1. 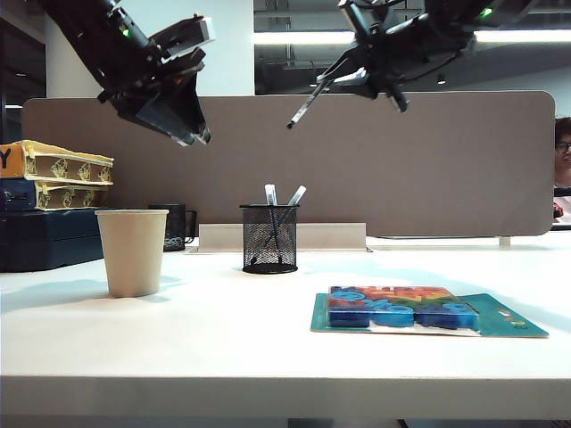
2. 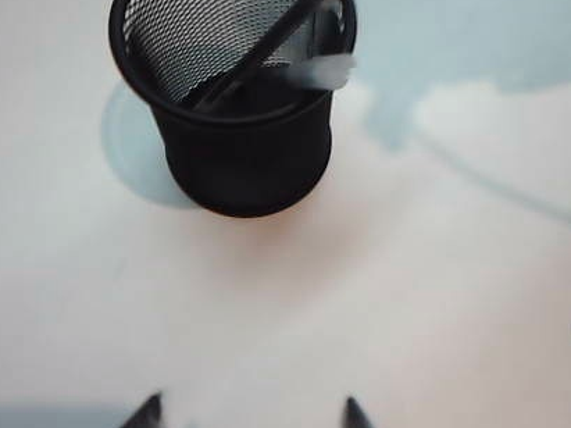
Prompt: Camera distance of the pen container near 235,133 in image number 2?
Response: 222 mm.

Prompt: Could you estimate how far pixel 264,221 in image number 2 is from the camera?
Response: 304 mm.

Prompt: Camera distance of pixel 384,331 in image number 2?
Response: 285 mm.

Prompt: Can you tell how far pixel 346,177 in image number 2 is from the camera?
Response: 312 mm.

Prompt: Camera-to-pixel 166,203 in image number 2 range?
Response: 309 mm.

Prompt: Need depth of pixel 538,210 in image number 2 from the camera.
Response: 304 mm.

